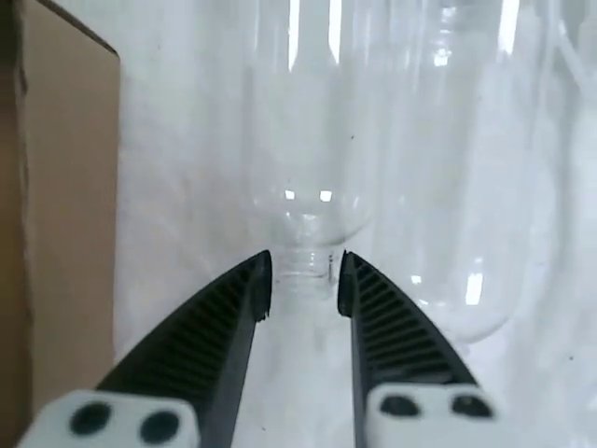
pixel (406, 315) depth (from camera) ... 107 mm
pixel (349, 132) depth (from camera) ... 151 mm
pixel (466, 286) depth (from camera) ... 151 mm
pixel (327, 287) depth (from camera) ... 154 mm
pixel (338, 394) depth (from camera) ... 154 mm
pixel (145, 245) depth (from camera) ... 153 mm
